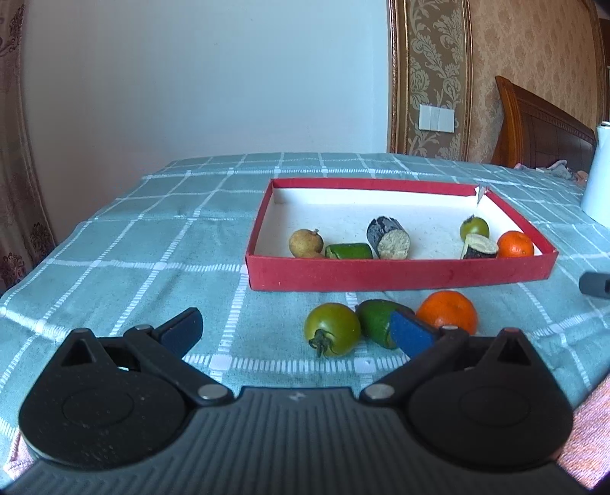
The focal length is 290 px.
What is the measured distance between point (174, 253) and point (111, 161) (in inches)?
28.06

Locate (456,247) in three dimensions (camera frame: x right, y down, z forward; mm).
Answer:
(179, 6, 281)

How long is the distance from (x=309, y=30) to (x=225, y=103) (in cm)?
35.7

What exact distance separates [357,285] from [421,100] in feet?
2.90

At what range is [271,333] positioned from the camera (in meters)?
0.19

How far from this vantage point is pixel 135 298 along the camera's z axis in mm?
216

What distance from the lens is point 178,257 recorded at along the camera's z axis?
27.4 cm

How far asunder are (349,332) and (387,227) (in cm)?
12.0

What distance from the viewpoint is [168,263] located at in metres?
0.27

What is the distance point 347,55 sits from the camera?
0.77m

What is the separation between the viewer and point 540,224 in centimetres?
33.4

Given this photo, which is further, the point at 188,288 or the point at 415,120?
the point at 415,120

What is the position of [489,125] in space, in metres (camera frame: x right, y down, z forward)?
(0.883, -0.532, 1.001)

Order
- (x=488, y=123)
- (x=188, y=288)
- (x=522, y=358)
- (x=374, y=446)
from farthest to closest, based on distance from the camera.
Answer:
(x=488, y=123), (x=188, y=288), (x=522, y=358), (x=374, y=446)

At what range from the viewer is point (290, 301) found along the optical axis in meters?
0.22

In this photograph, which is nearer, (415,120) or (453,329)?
(453,329)

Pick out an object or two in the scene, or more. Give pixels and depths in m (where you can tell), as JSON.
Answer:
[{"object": "green avocado-like fruit", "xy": [376, 322], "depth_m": 0.169}, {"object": "orange", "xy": [448, 316], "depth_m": 0.152}, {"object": "white kettle", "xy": [599, 175]}, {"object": "green tomato", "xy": [475, 227], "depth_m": 0.260}, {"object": "curtain", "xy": [23, 152]}, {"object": "red shallow box", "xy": [400, 274], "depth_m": 0.210}]

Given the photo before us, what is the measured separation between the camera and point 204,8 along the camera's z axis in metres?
0.61
